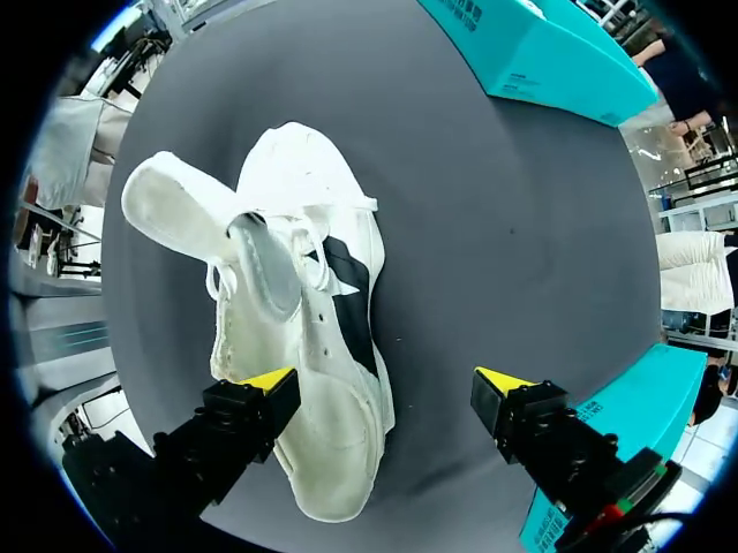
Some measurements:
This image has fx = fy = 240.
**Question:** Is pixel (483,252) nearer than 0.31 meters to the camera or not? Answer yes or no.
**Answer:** Yes

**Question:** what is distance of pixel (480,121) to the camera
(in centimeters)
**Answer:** 20.8 centimeters

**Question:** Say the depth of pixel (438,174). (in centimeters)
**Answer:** 20.6 centimeters

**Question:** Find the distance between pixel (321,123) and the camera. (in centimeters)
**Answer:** 20.3 centimeters

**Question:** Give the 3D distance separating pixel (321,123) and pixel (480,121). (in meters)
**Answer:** 0.170 meters

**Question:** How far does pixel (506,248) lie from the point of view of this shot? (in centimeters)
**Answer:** 20.8 centimeters

